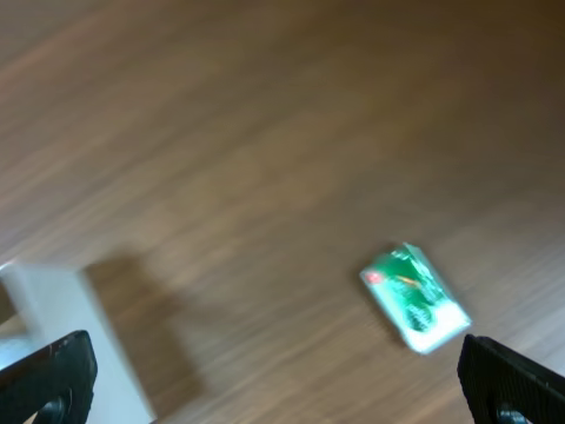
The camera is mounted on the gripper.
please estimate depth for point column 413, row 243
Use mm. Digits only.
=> 394
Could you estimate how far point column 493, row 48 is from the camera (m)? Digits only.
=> 0.426
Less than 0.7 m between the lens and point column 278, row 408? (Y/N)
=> Y
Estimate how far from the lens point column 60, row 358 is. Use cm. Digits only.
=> 8.0
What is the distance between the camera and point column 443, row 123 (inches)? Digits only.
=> 16.4
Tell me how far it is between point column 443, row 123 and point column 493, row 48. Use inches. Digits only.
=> 4.3
